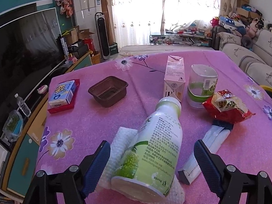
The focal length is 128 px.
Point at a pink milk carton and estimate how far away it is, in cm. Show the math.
Location: (174, 79)
Edge pixels: (164, 76), (185, 80)
Apparent span = sqrt((185 - 164)^2 + (80 - 76)^2) = 21 px
Physical span: about 3.9 cm
Distance from the camera = focal length * physical span / apparent span = 128 * 3.9 / 21 = 23.8 cm
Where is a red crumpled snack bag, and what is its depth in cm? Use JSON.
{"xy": [227, 107], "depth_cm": 17.6}
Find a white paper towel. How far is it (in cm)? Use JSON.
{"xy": [120, 145], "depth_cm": 14.4}
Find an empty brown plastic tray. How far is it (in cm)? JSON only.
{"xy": [108, 91], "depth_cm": 28.2}
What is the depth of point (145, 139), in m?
0.116
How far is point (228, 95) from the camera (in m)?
0.207
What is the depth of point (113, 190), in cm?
13.6
